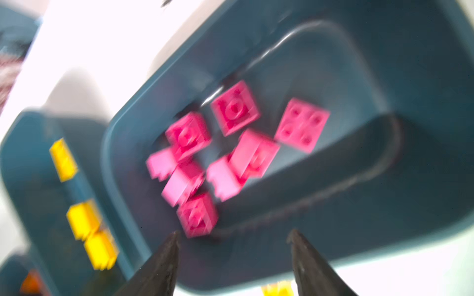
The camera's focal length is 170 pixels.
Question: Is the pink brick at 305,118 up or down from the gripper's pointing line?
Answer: up

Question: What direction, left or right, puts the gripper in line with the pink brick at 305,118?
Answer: right

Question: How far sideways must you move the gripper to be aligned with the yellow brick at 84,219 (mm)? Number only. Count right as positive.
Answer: -209

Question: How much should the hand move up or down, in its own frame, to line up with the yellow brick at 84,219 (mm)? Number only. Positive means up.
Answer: -104

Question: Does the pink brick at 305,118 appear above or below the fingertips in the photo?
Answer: above

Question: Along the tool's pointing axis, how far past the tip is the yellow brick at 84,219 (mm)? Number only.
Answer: 104

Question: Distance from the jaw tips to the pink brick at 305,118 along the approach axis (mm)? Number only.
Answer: 67

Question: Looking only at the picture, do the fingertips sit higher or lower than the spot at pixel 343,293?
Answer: higher

